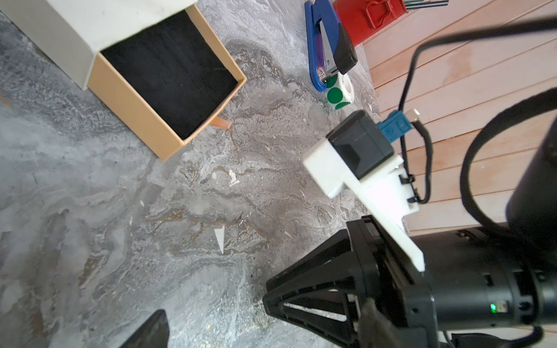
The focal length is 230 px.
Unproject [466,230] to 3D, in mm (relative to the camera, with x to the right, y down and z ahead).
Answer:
(128, 36, 165)

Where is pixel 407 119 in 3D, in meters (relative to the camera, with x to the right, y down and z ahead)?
(0.072, -0.028, 0.136)

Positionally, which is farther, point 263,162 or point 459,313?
point 263,162

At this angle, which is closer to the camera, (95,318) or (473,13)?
(95,318)

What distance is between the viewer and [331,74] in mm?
356

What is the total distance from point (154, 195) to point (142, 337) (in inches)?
3.52

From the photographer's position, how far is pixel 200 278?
0.506 feet

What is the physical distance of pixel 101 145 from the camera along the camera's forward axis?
129mm

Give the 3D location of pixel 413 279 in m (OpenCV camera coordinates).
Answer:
(0.069, 0.051, 0.120)

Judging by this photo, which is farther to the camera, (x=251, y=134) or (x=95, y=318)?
(x=251, y=134)

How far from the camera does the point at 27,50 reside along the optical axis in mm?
114

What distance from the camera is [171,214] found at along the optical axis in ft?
0.49

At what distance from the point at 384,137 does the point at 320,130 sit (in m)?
0.22

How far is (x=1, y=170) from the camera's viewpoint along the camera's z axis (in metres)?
0.10

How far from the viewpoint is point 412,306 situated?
0.377 ft

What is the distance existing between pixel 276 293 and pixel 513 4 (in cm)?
72.7

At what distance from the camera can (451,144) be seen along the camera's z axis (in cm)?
59.4

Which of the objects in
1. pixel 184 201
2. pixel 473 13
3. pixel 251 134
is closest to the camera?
pixel 184 201

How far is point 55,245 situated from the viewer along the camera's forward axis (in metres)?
0.10

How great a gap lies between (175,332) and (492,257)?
7.58 inches

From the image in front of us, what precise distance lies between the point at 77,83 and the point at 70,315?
11.5cm

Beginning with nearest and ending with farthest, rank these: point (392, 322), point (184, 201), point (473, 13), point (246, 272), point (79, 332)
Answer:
point (79, 332), point (392, 322), point (184, 201), point (246, 272), point (473, 13)

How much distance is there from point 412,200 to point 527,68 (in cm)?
60.3
